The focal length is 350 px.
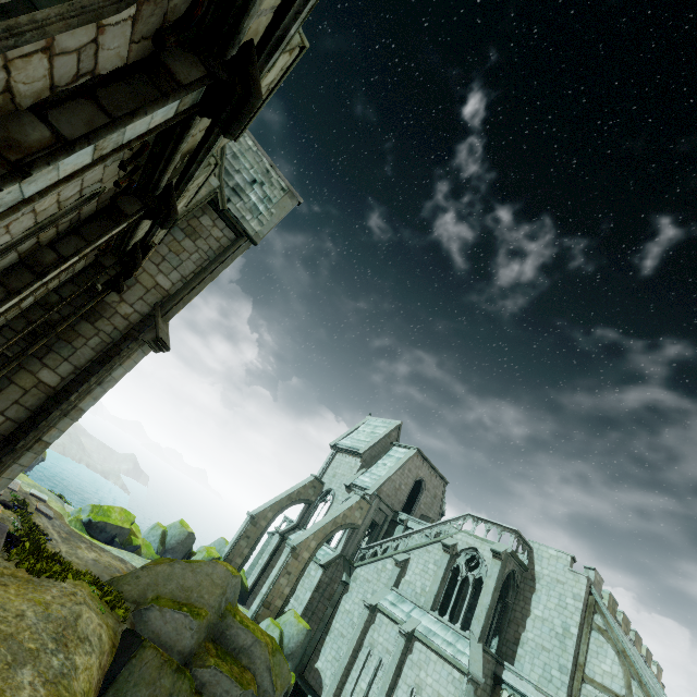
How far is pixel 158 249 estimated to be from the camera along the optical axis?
12703 mm

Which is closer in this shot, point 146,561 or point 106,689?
point 106,689

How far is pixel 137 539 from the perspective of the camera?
2447cm

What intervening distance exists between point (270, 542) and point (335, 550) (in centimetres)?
932

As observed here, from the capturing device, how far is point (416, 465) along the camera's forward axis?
112 ft

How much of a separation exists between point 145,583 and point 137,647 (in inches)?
188

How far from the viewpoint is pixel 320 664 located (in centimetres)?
2355

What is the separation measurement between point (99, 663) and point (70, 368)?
9.90m

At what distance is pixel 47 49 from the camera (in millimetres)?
2074

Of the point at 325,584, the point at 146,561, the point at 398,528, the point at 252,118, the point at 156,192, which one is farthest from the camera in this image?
the point at 398,528

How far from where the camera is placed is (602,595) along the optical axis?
75.3 feet

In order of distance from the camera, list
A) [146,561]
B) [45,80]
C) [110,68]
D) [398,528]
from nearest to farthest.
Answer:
[45,80]
[110,68]
[146,561]
[398,528]

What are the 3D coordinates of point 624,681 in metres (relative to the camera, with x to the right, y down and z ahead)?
(13.75, 16.57, 17.36)

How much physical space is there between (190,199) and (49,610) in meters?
13.7

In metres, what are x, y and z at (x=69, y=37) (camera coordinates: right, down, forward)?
(-1.69, -1.88, 2.11)

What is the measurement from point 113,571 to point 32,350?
15.0 meters

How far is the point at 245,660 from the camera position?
16.3 meters

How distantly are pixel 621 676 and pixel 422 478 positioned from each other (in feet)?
60.9

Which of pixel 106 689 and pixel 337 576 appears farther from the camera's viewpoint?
pixel 337 576

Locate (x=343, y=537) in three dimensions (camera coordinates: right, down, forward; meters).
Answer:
(-0.41, 15.75, 29.05)

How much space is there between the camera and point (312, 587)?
26.2m

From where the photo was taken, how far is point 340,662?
70.2ft

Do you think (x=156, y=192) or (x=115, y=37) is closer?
(x=115, y=37)
